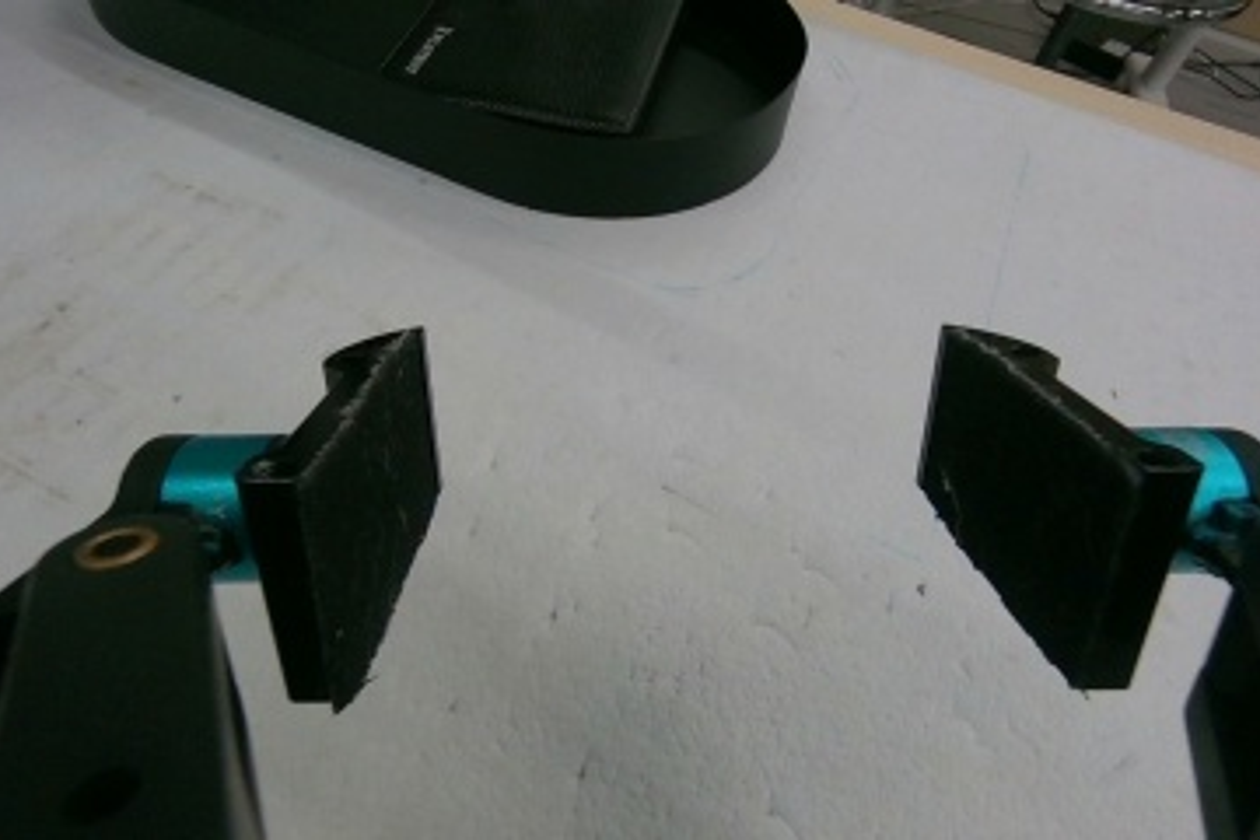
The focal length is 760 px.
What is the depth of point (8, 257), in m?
0.21
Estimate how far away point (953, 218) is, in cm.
26.5
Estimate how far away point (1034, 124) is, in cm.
30.8
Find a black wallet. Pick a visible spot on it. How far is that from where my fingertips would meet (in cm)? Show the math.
Where the fingertips would meet: pixel (678, 463), depth ≈ 11.2 cm
Black wallet: pixel (551, 61), depth ≈ 27.1 cm
Forward = object depth − fingertip depth = 27.1 − 11.2 = 15.9 cm
Right of the fingertips ≈ -3.3 cm
Down from the fingertips ≈ -13.4 cm
Distance = √(forward² + right² + down²) = √(15.9² + (-3.3)² + (-13.4)²) = 21.1 cm
